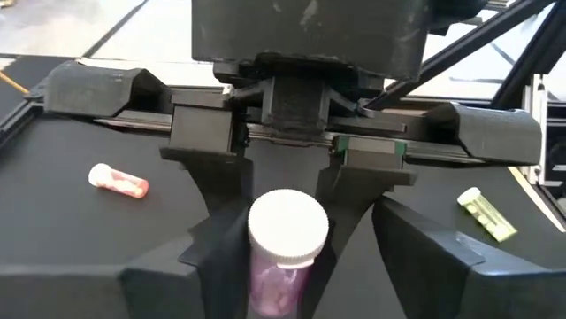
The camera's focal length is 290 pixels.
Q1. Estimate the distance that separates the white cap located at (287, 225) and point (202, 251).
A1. 3.1cm

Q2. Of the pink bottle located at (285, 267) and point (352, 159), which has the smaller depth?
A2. The pink bottle located at (285, 267)

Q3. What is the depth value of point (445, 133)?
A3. 12.0cm

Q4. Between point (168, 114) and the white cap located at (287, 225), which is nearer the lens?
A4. The white cap located at (287, 225)

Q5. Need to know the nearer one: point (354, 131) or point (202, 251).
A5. Point (202, 251)

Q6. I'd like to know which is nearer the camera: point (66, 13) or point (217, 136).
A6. Point (217, 136)

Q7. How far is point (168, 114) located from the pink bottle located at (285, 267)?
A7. 7.3cm

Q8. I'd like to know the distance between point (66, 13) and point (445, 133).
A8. 361.9cm

